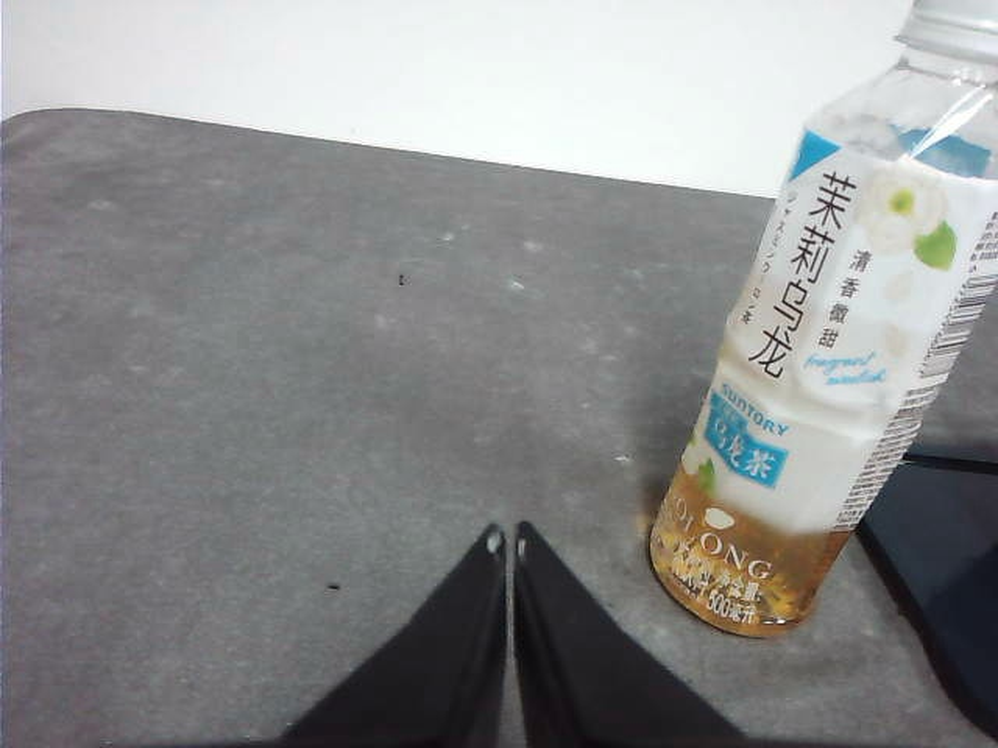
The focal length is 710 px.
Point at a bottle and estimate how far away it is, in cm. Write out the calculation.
Pixel: (875, 271)
Opposite edges: (750, 271), (957, 354)
Size in the image = sqrt((957 - 750)^2 + (354 - 271)^2) = 223 px
Physical size: about 5.9 cm
Distance = focal length * physical size / size in the image = 710 * 5.9 / 223 = 18.8 cm
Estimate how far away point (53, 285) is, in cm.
39.7
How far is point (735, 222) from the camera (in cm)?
65.2
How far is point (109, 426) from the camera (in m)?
0.308
